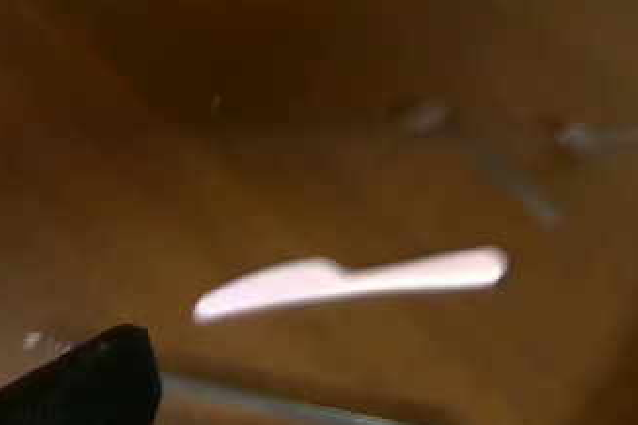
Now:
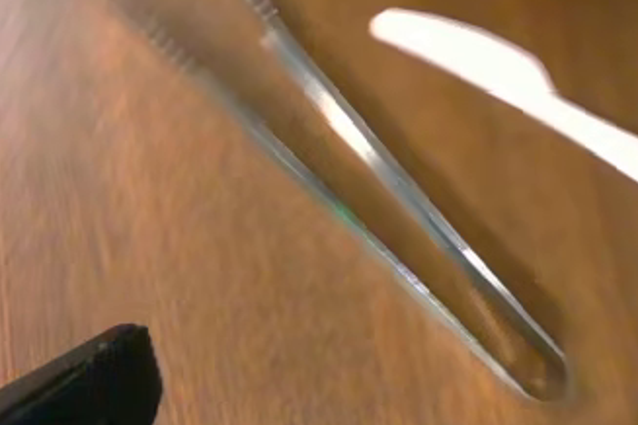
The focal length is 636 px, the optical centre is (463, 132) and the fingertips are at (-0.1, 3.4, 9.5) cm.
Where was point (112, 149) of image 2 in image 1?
out of view
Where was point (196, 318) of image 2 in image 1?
out of view
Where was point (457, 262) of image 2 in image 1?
out of view
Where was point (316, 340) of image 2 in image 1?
out of view
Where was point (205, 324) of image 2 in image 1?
out of view
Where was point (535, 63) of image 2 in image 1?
[322, 261]
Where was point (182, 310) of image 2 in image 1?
out of view
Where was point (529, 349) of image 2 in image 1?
out of view
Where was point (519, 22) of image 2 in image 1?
[295, 244]
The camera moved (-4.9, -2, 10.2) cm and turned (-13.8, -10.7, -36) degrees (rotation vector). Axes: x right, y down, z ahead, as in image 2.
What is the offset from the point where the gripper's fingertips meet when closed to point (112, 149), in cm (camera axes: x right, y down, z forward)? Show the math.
Match in image 1: out of view, so can't triangulate
Depth by eye ≈ 22.8 cm
Right of the camera = (x - centre x) * depth / focal length = (112 - 463) * 22.8 / 636 = -12.6 cm
Down from the camera = (y - centre y) * depth / focal length = (149 - 132) * 22.8 / 636 = 0.6 cm
From the fingertips = (right, down, depth) - fingertips = (-12.6, 0.6, 22.8) - (-0.1, 3.4, 9.5) = (-12.5, -2.8, 13.3) cm
If I closed now, would that point be between the fingertips? no
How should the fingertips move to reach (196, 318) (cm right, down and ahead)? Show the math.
Match in image 1: out of view, so can't triangulate
Depth by eye ≈ 22.4 cm
Right of the camera = (x - centre x) * depth / focal length = (196 - 463) * 22.4 / 636 = -9.4 cm
Down from the camera = (y - centre y) * depth / focal length = (318 - 132) * 22.4 / 636 = 6.6 cm
From the fingertips = (right, down, depth) - fingertips = (-9.4, 6.6, 22.4) - (-0.1, 3.4, 9.5) = (-9.3, 3.2, 12.9) cm
If I closed now, would that point be between the fingertips? no
